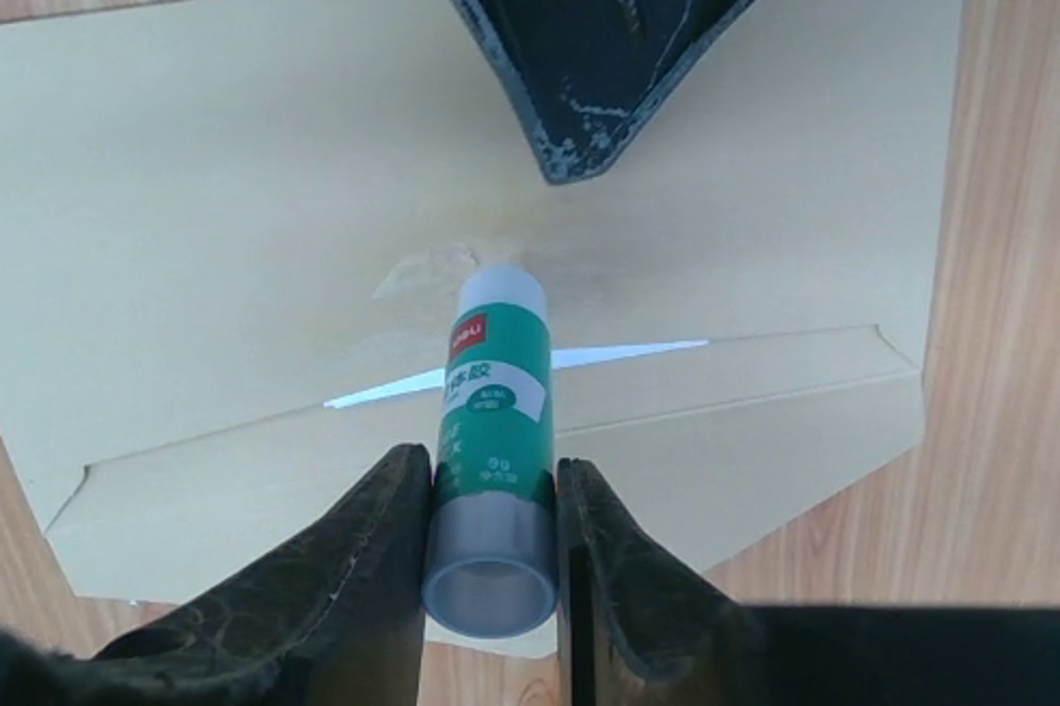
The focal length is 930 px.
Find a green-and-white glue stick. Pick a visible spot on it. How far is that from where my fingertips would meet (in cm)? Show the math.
Where the fingertips would meet: at (491, 474), depth ≈ 14.9 cm
Green-and-white glue stick: at (488, 571), depth ≈ 12.7 cm
Ahead = object depth - fingertip depth = 12.7 - 14.9 = -2.2 cm
Right of the fingertips ≈ 0.1 cm
Down from the fingertips ≈ 1.1 cm
Distance = √(ahead² + right² + down²) = √((-2.2)² + 0.1² + 1.1²) = 2.5 cm
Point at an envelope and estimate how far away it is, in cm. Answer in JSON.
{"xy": [216, 182], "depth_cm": 18.8}
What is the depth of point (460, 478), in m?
0.137
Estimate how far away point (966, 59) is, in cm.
20.6
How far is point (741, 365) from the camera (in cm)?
23.2
